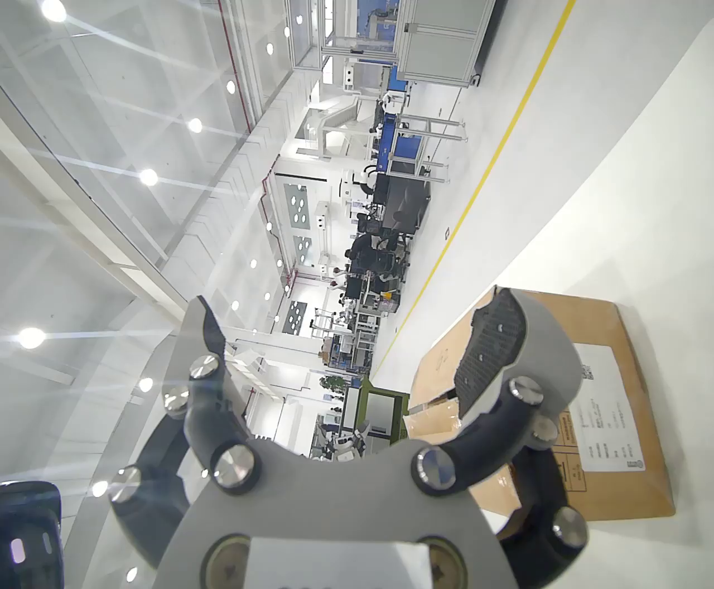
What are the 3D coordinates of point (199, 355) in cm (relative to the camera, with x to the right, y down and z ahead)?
(-5.0, 2.3, 8.7)

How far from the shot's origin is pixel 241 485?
53mm

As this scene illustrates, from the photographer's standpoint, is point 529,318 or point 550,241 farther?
point 550,241

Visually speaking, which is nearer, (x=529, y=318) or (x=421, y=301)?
(x=529, y=318)

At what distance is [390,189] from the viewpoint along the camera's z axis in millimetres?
4246

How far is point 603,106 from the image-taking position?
1.076 meters

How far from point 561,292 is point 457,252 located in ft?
8.166

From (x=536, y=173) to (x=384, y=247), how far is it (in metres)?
3.545

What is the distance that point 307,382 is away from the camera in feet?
22.140

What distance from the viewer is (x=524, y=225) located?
63.77 inches

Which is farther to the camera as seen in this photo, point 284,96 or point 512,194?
point 284,96

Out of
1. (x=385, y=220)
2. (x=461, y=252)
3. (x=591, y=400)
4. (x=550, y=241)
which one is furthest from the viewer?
(x=385, y=220)

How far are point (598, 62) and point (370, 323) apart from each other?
5.633 m

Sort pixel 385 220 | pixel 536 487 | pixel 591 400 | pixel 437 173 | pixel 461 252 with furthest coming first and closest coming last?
pixel 385 220 → pixel 437 173 → pixel 461 252 → pixel 591 400 → pixel 536 487

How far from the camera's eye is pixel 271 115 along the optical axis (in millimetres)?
5115

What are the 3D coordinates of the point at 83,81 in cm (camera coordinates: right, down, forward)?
(-274.8, -214.2, 243.1)

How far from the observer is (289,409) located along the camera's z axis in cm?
663.3

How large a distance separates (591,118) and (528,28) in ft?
4.203

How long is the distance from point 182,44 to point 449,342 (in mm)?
5057

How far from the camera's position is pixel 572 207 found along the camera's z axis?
41.2 cm

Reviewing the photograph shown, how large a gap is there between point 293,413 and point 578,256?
23.567ft

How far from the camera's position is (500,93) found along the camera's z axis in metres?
2.176

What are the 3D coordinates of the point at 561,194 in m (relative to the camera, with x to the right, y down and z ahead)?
(1.121, -0.484, 1.312)
